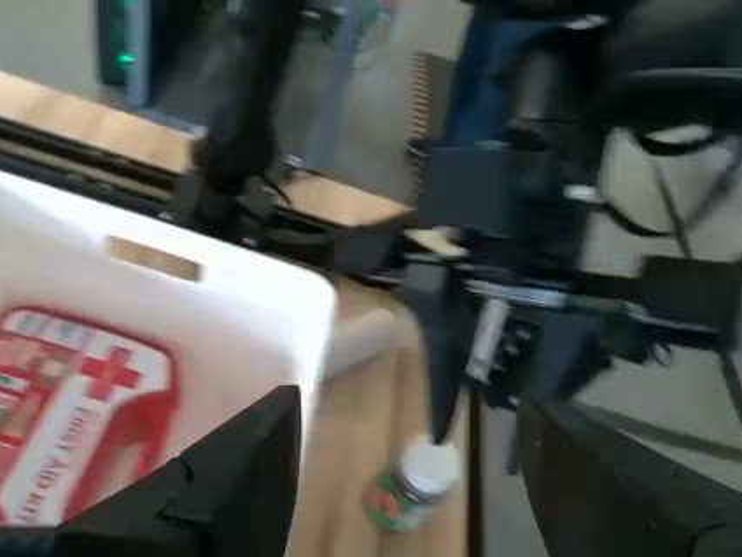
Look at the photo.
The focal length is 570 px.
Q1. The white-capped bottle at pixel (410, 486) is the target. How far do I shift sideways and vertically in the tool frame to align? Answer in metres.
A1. right 0.028 meters, then down 0.255 meters

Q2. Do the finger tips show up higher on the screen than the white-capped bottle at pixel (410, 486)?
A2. yes

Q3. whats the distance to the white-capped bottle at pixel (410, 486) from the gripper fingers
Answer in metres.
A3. 0.416 meters

